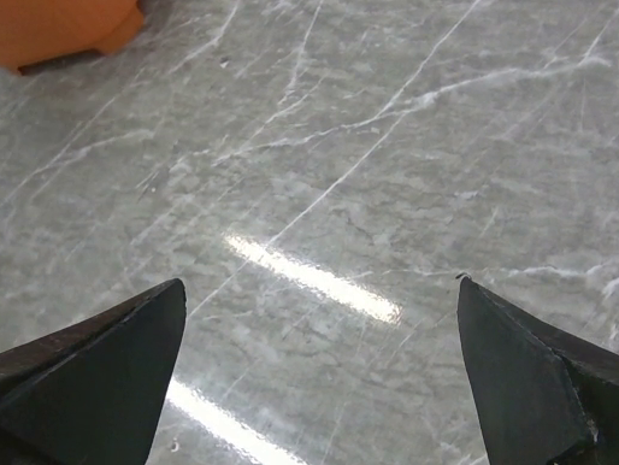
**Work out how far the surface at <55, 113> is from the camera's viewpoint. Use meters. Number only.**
0.586

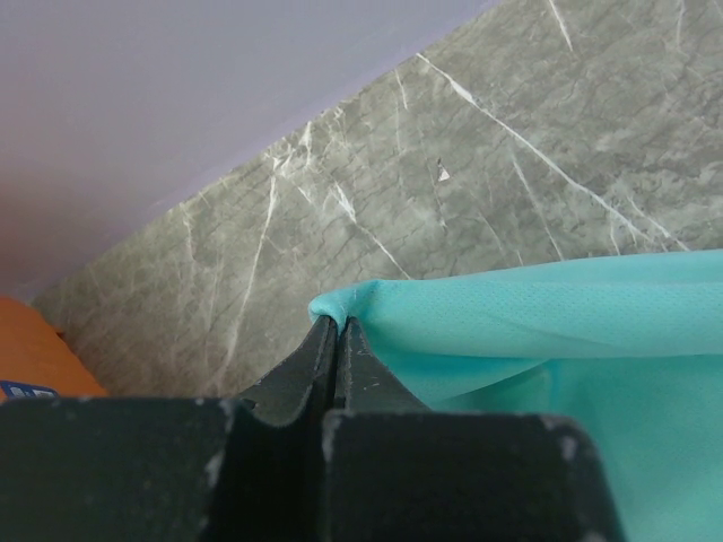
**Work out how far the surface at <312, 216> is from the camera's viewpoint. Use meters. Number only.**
0.274

